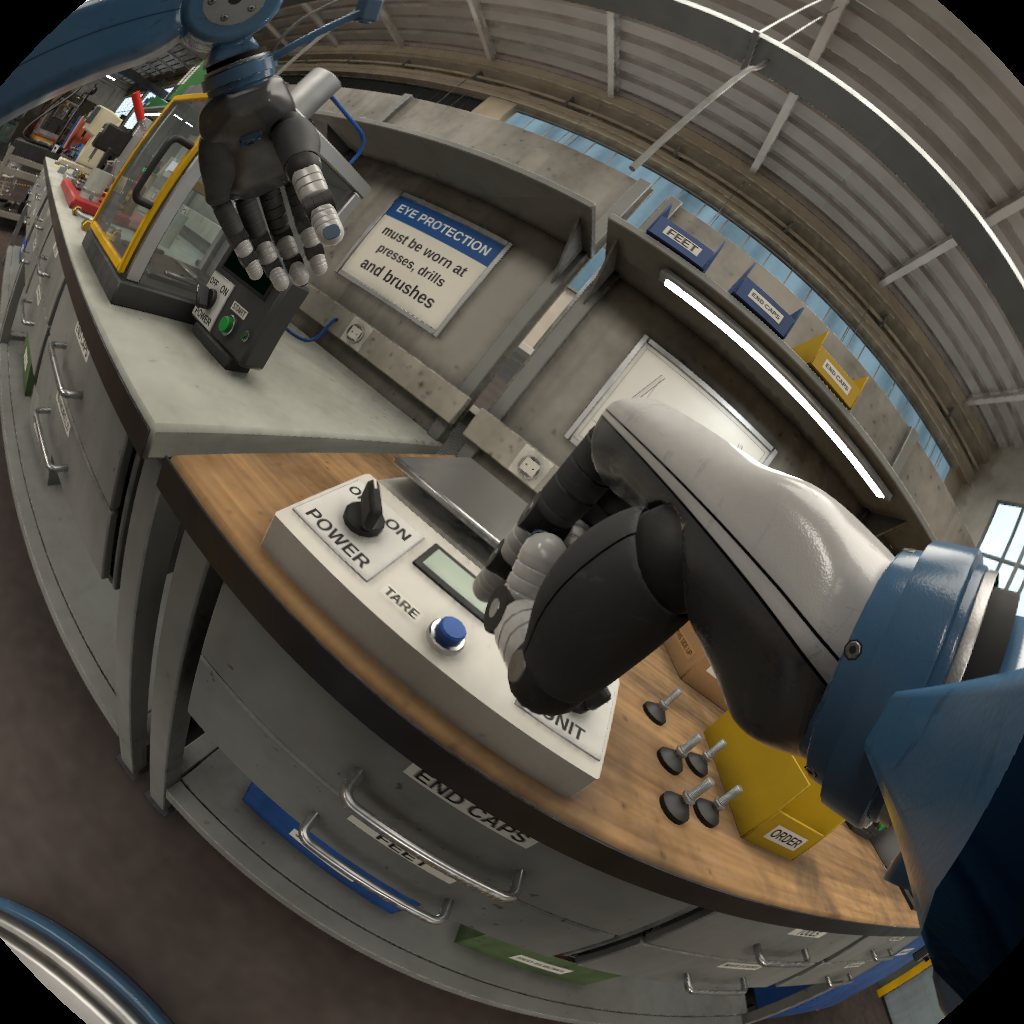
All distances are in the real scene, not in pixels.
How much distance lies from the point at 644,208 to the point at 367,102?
139.38 inches

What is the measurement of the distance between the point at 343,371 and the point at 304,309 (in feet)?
0.936

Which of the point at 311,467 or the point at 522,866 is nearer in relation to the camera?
the point at 522,866

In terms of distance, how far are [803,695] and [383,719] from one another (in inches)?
9.58

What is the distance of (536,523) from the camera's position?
0.647 ft

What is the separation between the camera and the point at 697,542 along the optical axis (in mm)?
87

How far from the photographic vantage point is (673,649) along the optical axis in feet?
2.457

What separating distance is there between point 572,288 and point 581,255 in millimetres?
3133

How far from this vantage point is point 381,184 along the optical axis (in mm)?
946

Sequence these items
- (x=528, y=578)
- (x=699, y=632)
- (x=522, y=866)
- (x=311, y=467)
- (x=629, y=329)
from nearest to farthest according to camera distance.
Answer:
(x=699, y=632) → (x=528, y=578) → (x=522, y=866) → (x=311, y=467) → (x=629, y=329)

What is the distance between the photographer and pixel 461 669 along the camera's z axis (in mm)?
251

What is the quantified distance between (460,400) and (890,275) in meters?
4.942

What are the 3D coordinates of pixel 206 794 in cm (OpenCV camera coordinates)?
(-61.7, 57.1, 49.7)

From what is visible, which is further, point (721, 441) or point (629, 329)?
point (629, 329)

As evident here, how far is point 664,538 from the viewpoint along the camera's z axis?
0.317ft

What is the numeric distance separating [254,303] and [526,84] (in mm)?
5892

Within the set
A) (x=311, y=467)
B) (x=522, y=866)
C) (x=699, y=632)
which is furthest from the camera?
(x=311, y=467)

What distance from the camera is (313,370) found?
76.5 centimetres

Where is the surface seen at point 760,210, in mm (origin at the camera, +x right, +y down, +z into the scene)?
(2821, -3423, 3017)

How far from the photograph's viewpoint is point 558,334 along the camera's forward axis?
0.908 metres

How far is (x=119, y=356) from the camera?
0.264 meters

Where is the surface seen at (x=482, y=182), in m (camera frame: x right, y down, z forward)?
(-0.077, -0.856, 0.795)

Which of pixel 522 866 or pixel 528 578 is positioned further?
pixel 522 866
